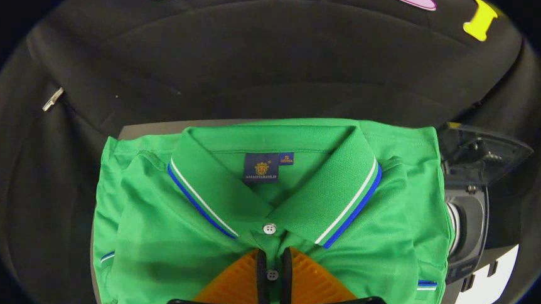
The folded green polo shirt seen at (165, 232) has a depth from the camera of 147 mm.
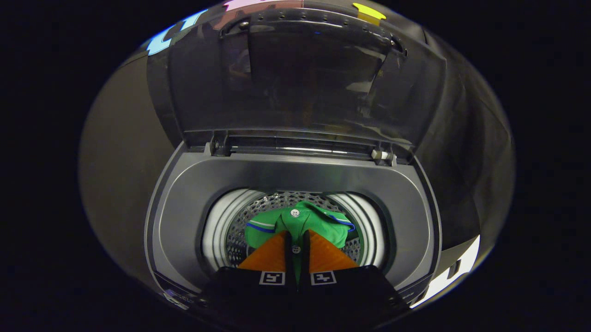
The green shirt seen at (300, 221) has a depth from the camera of 142 mm.
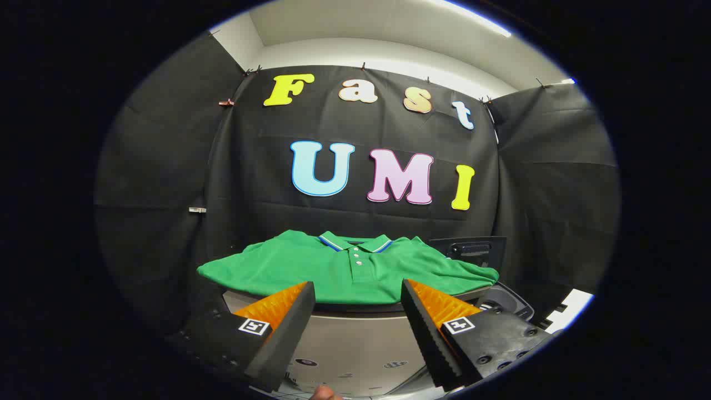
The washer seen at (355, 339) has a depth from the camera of 178 mm.
